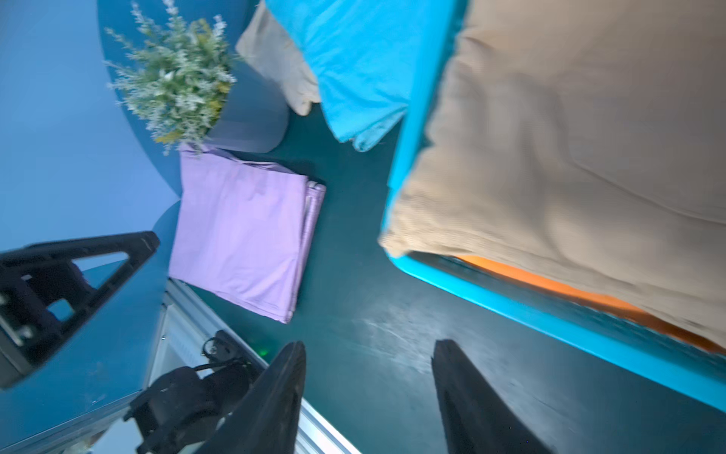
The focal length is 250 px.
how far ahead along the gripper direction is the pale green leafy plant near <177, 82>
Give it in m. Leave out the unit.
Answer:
0.266
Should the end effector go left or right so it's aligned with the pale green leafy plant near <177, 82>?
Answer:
left
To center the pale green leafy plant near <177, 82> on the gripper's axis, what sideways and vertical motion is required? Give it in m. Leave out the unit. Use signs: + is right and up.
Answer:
[-0.220, 0.091]
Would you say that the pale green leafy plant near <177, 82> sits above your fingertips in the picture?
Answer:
yes
